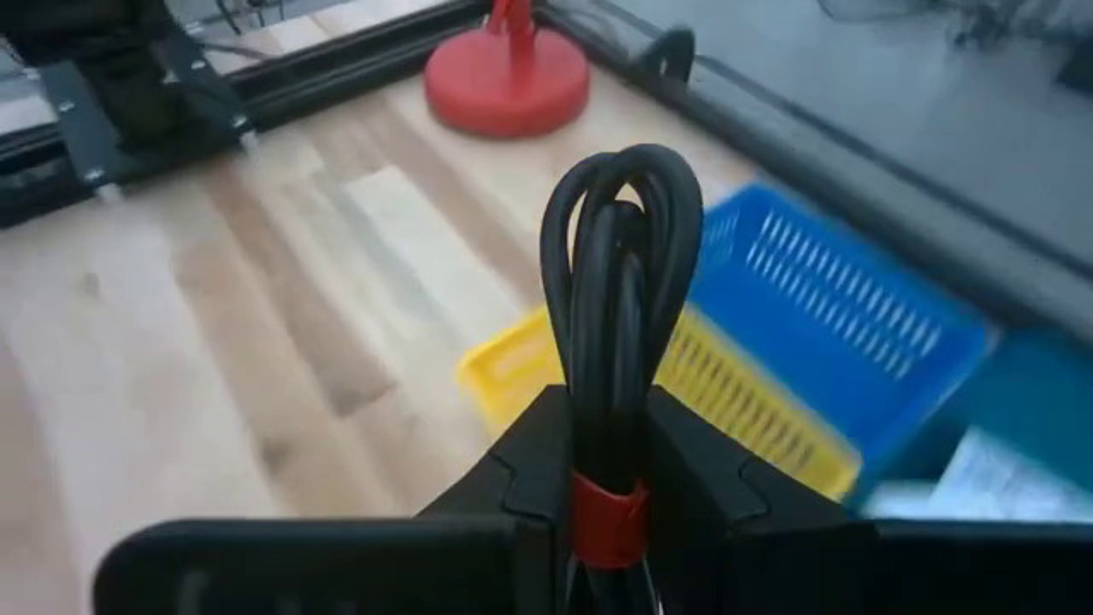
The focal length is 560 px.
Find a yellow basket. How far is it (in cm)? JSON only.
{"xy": [711, 376], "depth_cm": 28.3}
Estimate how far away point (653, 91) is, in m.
0.50
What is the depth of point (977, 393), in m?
0.29
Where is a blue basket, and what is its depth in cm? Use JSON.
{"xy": [866, 342], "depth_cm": 33.0}
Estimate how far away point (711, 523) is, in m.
0.07
